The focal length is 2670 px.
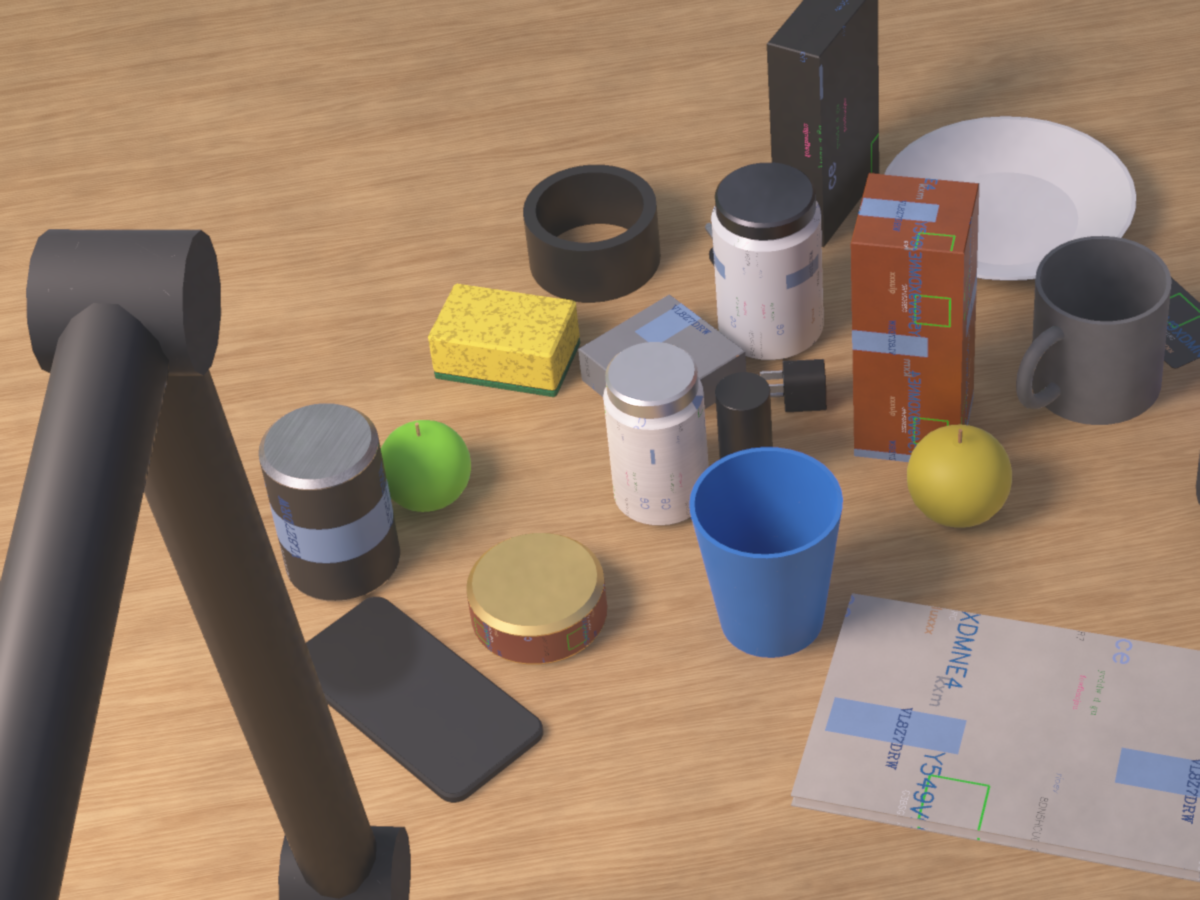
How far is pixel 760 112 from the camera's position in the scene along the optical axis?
2.000 metres

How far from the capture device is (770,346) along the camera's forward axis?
5.877ft

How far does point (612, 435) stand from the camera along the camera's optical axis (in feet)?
5.461

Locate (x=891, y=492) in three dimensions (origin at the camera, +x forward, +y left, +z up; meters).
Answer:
(1.712, -0.187, -0.027)

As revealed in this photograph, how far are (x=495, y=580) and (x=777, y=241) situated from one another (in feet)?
0.971

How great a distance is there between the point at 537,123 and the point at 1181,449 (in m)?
0.569

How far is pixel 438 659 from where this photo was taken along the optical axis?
1.631 metres

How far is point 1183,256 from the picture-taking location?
1.849 meters

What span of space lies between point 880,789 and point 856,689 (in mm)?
76

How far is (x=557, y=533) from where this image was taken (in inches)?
67.31

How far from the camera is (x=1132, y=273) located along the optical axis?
5.727 feet

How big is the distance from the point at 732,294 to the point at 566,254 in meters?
0.132

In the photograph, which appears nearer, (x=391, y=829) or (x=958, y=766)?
(x=391, y=829)

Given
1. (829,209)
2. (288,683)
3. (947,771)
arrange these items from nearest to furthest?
1. (288,683)
2. (947,771)
3. (829,209)

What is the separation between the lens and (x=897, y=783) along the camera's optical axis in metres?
1.535

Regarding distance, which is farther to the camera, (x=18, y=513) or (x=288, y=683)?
(x=288, y=683)

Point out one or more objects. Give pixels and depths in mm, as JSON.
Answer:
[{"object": "can", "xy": [537, 598], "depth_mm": 1624}, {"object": "cup", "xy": [768, 521], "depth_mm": 1633}]

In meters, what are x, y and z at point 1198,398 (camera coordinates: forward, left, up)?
(1.750, -0.393, 0.034)
